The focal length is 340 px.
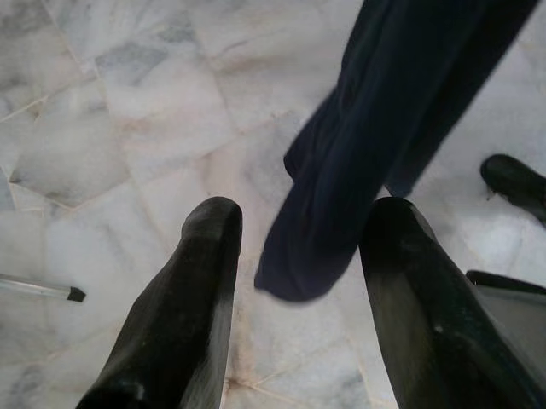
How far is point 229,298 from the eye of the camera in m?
0.077

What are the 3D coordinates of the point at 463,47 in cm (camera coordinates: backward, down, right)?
(-7.3, -3.5, 4.1)

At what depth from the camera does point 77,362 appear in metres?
0.763

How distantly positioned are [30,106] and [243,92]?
1.855ft

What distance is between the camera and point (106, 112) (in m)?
0.824

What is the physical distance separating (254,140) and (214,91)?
6.03 inches

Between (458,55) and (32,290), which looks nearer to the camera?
(458,55)

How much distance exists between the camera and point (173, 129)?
783 mm

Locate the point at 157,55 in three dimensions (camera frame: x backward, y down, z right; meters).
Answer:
(-0.818, -0.367, -0.281)

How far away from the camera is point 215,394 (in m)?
0.067

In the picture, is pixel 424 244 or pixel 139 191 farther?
pixel 139 191

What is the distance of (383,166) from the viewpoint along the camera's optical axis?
0.240ft

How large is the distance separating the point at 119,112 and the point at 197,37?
0.258m

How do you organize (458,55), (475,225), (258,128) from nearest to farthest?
(458,55), (475,225), (258,128)

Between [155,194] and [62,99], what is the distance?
0.370 m

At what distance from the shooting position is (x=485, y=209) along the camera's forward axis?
644 mm

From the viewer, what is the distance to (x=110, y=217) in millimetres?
783

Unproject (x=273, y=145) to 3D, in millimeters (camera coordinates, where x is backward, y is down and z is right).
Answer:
(-735, -134, -2)

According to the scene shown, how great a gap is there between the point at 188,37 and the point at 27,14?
1.548ft

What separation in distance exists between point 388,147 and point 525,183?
2.210ft

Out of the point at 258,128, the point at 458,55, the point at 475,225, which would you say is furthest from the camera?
the point at 258,128

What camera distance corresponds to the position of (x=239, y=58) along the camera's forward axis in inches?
30.55
